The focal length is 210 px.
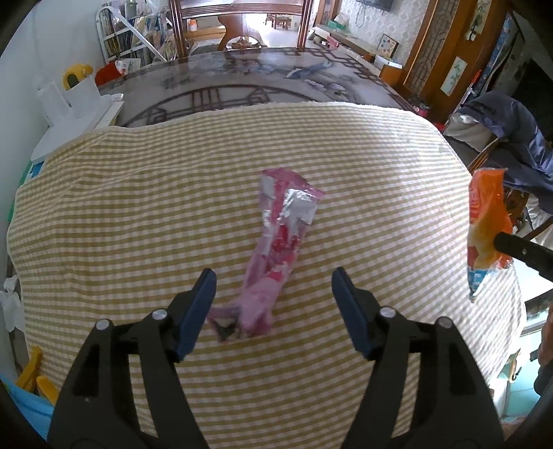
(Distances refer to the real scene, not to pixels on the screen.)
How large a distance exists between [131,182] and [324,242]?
8.66 inches

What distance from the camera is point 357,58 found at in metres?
2.027

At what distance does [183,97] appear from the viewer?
1.005 feet

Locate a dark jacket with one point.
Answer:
(512, 138)

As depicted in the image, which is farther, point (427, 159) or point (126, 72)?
point (126, 72)

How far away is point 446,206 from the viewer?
23.8 centimetres

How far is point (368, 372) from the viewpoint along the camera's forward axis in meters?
0.137

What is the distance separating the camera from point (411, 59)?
5.159 feet

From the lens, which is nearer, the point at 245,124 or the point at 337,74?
the point at 245,124

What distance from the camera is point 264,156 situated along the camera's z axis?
0.240 meters

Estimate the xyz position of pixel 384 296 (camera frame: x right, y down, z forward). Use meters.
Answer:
(0.104, 0.076, 0.173)

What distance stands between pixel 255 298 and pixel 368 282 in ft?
0.372

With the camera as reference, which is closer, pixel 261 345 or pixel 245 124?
pixel 261 345

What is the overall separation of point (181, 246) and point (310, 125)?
229 mm

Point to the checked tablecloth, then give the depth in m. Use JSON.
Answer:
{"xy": [138, 214], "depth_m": 0.189}

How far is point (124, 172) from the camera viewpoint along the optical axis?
0.210 metres

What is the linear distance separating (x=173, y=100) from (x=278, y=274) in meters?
0.342

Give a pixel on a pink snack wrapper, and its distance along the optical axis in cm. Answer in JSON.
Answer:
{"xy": [277, 252], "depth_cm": 13.9}

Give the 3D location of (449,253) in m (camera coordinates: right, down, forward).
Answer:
(0.223, 0.047, 0.201)

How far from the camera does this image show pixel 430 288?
178 millimetres
